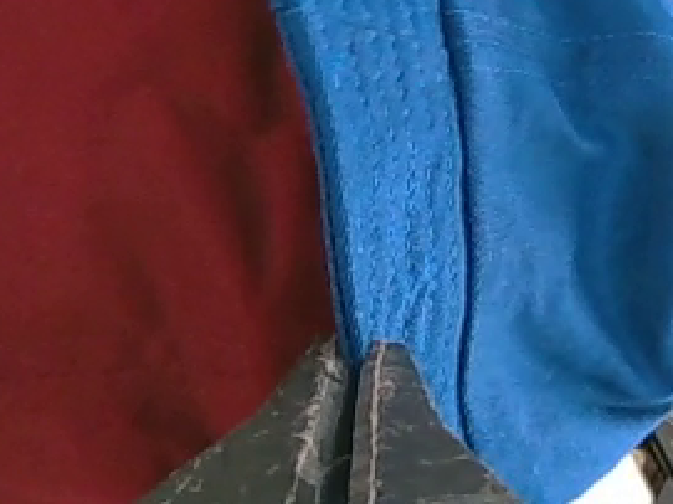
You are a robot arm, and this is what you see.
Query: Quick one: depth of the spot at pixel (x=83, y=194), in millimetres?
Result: 157 millimetres.
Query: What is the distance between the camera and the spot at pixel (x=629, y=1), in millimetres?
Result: 181 millimetres.
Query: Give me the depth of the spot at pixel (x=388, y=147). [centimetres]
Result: 14.9 centimetres.
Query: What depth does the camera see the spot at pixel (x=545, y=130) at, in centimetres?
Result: 17.4 centimetres.
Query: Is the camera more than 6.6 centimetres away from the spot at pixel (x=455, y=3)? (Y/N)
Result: Y.
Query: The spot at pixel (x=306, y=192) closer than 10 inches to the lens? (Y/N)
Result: Y.
